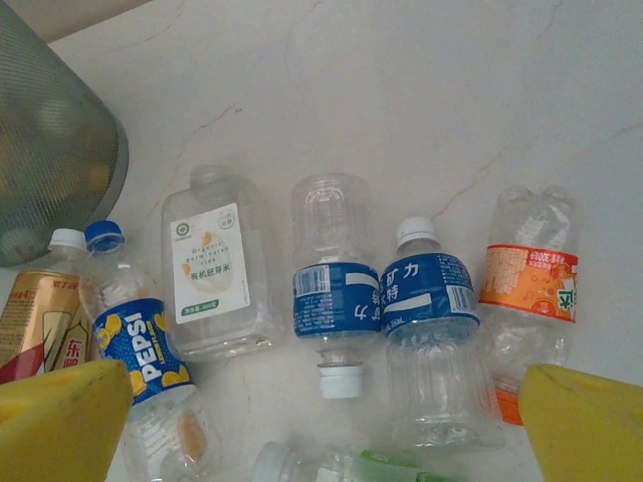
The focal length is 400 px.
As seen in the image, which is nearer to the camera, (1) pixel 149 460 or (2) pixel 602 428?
(2) pixel 602 428

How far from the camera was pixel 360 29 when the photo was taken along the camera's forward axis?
0.416 m

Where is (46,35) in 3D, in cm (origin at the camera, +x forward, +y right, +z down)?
(52.9, -36.9, -27.8)

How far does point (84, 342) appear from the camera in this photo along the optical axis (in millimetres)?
342

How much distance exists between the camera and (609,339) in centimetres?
27.2

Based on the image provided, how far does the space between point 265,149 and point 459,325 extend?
0.250m

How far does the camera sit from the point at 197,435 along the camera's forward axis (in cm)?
28.2

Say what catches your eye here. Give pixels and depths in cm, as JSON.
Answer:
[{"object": "Pepsi bottle", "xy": [136, 341], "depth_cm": 29.1}, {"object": "square bottle", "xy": [211, 266], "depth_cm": 30.4}, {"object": "orange-banded bottle", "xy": [529, 281], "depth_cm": 24.7}]

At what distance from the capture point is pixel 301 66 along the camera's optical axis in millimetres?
417

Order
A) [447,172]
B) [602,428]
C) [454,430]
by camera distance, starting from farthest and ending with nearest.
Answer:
[447,172]
[454,430]
[602,428]

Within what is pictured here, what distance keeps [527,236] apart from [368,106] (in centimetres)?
20.0

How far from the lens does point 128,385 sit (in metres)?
0.093

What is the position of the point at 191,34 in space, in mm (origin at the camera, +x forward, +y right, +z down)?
(472, -155, -249)

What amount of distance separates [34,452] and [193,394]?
25.2cm

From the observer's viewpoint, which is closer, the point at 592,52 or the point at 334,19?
the point at 592,52

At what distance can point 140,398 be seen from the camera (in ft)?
0.896

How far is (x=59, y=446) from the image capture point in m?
0.071

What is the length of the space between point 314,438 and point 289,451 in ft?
0.106
